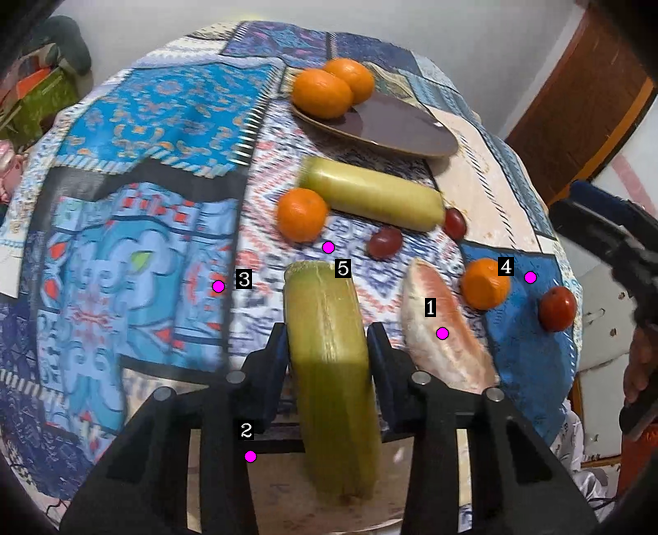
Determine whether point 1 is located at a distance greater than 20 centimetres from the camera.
no
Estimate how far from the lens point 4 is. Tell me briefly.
21.0 centimetres from the camera.
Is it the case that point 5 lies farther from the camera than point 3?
yes
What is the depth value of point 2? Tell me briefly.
Maybe 9.3 centimetres.
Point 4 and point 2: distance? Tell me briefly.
29.2 centimetres
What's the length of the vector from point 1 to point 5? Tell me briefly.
roughly 8.8 centimetres
